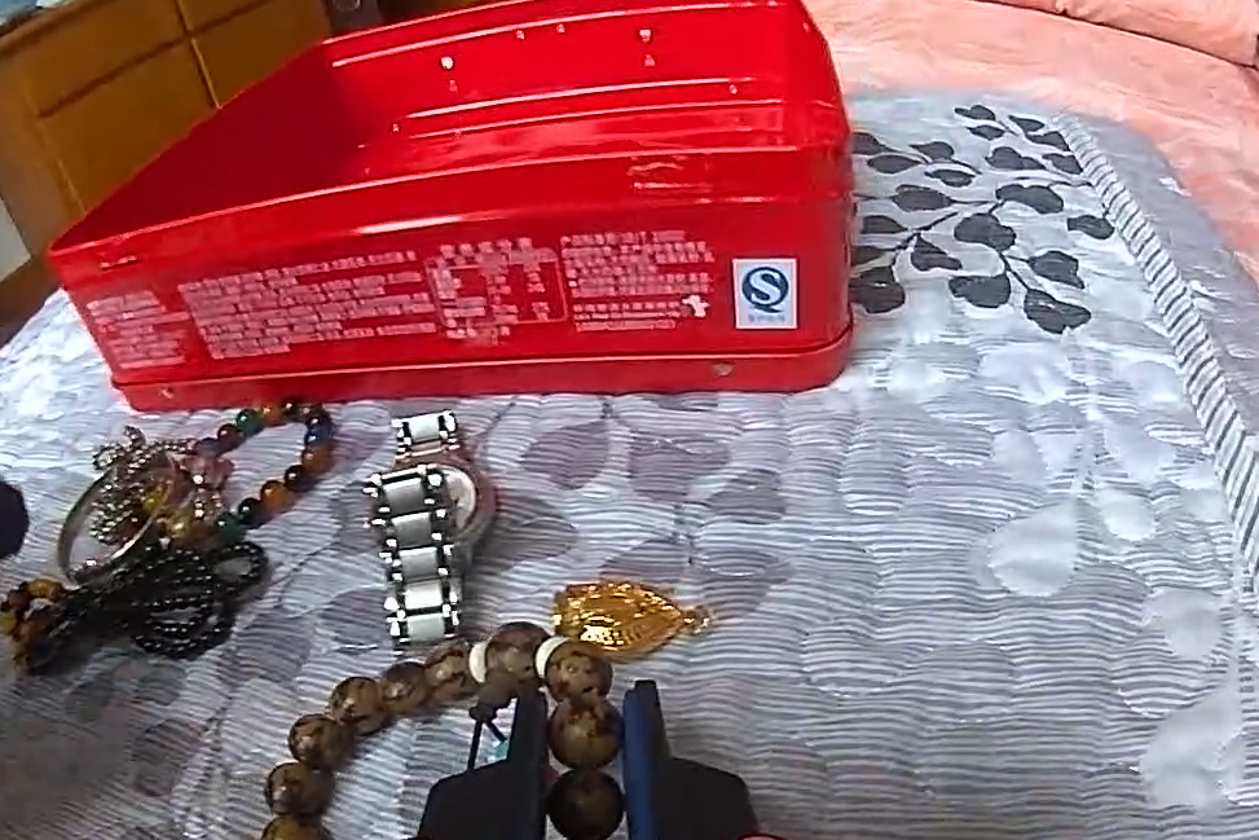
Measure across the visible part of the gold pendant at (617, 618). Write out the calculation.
Actual size: about 2.5 cm
Edge pixels: (557, 596), (672, 639)
Apparent size = sqrt((672 - 557)^2 + (639 - 596)^2) = 123 px
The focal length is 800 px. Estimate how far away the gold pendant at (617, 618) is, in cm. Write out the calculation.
Depth = focal length * actual size / apparent size = 800 * 2.5 / 123 = 16.3 cm
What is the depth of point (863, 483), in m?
0.18
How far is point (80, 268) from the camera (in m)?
0.21
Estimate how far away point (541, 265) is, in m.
0.19
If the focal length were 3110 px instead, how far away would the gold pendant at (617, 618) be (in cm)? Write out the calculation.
Depth = focal length * actual size / apparent size = 3110 * 2.5 / 123 = 63.2 cm
